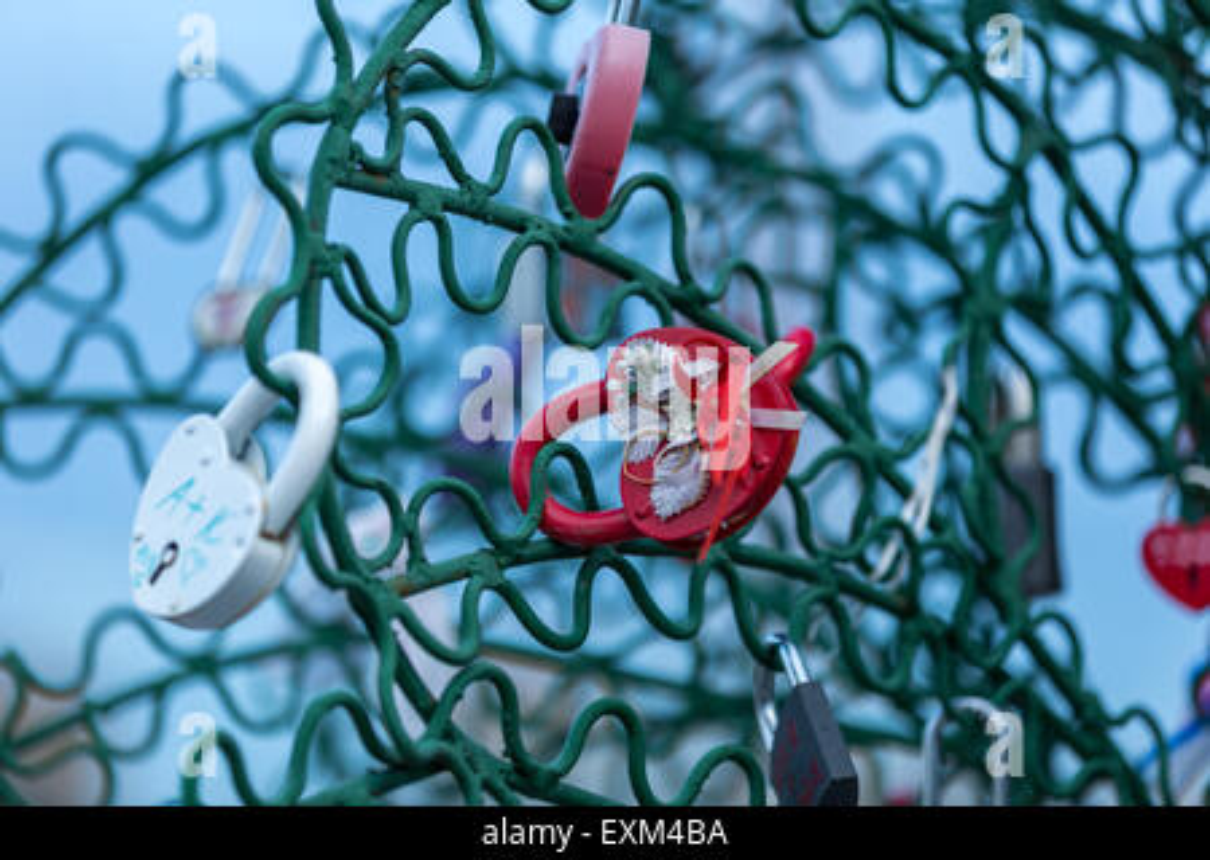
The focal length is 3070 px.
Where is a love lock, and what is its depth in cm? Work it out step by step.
Location: (678, 436)
Edges: (522, 509), (813, 348)
Apparent span = sqrt((813 - 522)^2 + (509 - 348)^2) = 333 px
Actual span ≈ 10.4 cm
Depth = focal length * actual span / apparent span = 3070 * 10.4 / 333 = 95.9 cm
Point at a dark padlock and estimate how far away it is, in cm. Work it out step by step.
Location: (1031, 487)
Edges: (1012, 374), (1041, 595)
Apparent span = sqrt((1041 - 1012)^2 + (595 - 374)^2) = 223 px
Actual span ≈ 10.2 cm
Depth = focal length * actual span / apparent span = 3070 * 10.2 / 223 = 140.4 cm
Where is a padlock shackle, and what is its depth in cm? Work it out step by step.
Location: (302, 439)
Edges: (280, 536), (297, 353)
Apparent span = sqrt((297 - 280)^2 + (536 - 353)^2) = 184 px
Actual span ≈ 5.1 cm
Depth = focal length * actual span / apparent span = 3070 * 5.1 / 184 = 85.1 cm
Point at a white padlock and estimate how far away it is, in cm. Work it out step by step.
Location: (229, 503)
Edges: (159, 616), (318, 356)
Apparent span = sqrt((318 - 159)^2 + (616 - 356)^2) = 305 px
Actual span ≈ 8.6 cm
Depth = focal length * actual span / apparent span = 3070 * 8.6 / 305 = 86.6 cm
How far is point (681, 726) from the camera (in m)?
1.665
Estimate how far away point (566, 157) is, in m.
1.037
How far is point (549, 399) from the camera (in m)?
1.000
